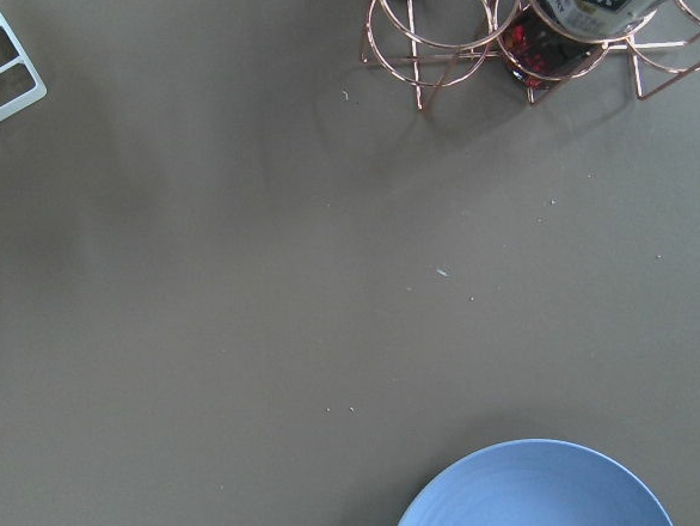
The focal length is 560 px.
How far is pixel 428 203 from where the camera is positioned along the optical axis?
43.5 cm

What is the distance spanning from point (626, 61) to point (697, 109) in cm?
7.0

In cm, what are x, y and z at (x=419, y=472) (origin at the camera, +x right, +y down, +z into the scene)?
(5.3, 16.0, 42.2)

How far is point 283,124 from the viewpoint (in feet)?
1.419

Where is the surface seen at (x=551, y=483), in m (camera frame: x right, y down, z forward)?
(0.154, 0.168, 0.423)

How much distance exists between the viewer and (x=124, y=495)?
1.334 feet

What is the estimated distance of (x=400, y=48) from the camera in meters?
0.442

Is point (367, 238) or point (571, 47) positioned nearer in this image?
point (571, 47)

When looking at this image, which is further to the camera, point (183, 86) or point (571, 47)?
point (183, 86)

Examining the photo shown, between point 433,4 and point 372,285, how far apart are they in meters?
0.230

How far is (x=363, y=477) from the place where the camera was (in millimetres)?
419

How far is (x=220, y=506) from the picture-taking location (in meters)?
0.410

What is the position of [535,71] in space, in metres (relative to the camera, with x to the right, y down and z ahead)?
(0.135, -0.140, 0.406)

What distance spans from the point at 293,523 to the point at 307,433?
67mm

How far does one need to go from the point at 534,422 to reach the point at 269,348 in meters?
0.213

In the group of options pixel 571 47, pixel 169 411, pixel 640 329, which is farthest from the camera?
pixel 640 329

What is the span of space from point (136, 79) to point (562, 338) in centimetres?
38.6

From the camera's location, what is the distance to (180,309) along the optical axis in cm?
41.8

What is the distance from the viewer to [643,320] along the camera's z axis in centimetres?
44.0

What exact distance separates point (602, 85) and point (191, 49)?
32.9cm

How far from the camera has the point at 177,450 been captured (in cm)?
41.1

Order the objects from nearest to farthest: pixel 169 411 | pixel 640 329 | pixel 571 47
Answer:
pixel 571 47
pixel 169 411
pixel 640 329
